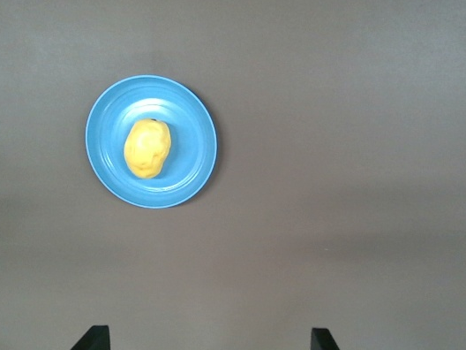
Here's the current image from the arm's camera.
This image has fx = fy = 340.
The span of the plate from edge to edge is 8 in.
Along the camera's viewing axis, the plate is 20 in out.
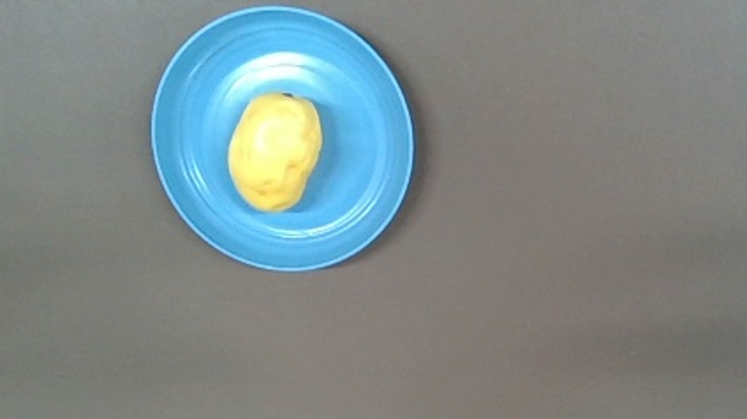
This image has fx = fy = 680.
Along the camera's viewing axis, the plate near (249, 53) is 20 in out.
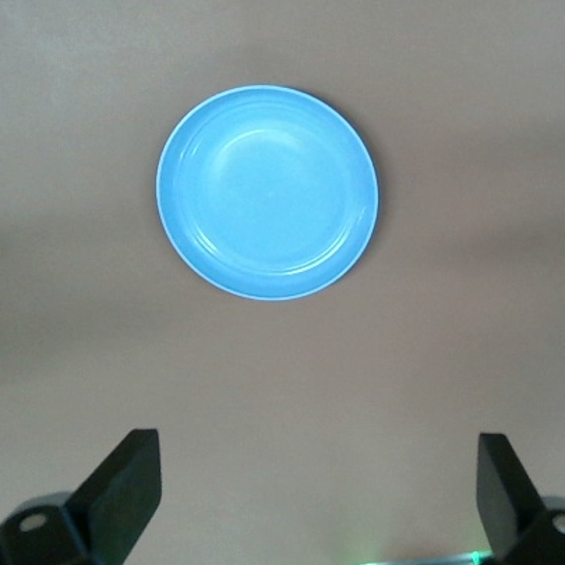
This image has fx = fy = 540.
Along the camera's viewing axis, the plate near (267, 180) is 20 in out.
